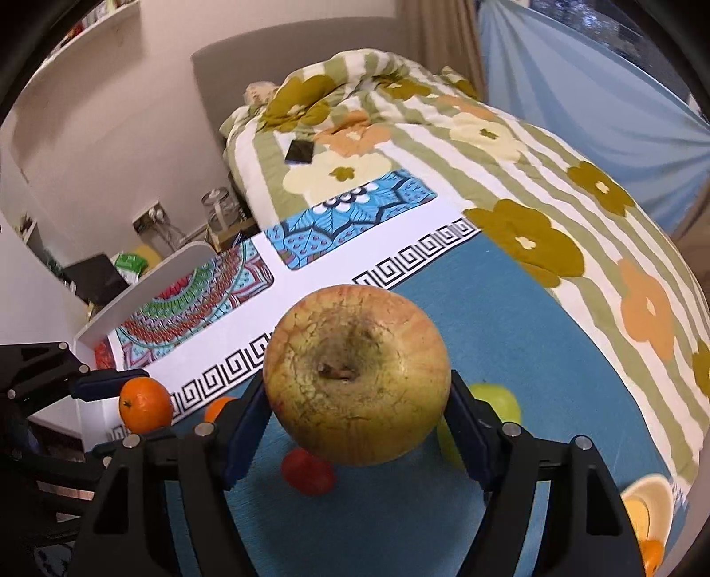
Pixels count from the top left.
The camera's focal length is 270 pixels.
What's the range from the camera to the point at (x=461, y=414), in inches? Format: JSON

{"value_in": 3.3}

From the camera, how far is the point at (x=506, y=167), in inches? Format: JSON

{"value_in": 24.2}

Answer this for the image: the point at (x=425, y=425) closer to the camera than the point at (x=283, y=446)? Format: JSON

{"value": true}

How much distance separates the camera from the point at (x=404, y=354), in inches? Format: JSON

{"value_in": 3.2}

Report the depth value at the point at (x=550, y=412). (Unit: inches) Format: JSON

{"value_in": 6.2}

